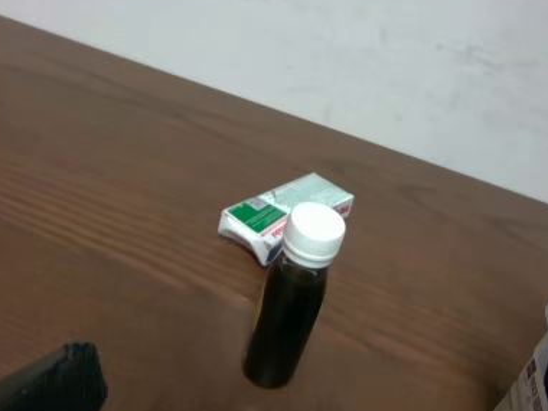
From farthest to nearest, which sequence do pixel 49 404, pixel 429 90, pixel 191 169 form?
pixel 429 90, pixel 191 169, pixel 49 404

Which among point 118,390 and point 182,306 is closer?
point 118,390

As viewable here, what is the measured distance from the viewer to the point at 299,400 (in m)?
0.28

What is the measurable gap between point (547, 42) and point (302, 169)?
0.31 metres

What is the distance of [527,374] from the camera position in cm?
25.2

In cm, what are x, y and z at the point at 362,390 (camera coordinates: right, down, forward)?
(5.7, 11.7, 29.4)

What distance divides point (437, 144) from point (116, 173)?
389 millimetres

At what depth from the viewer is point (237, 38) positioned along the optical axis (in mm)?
590

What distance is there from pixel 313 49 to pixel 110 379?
442 mm

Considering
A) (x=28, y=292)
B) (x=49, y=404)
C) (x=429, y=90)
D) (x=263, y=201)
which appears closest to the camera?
(x=49, y=404)

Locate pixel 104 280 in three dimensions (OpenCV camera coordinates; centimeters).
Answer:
(-11.2, 5.0, 32.2)

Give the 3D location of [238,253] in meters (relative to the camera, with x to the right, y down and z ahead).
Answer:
(-0.027, 0.037, 0.374)

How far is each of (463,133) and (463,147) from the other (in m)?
0.02

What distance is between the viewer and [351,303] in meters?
0.36

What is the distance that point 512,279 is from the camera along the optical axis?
0.43 meters

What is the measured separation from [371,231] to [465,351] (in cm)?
14.1

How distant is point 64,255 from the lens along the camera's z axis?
1.087 ft

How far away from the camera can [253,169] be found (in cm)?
48.4

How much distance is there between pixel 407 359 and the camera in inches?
12.66

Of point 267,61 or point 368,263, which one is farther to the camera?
point 267,61

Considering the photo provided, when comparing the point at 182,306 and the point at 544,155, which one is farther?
the point at 544,155

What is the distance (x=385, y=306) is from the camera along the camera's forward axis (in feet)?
1.18

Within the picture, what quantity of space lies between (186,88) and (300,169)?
0.681ft
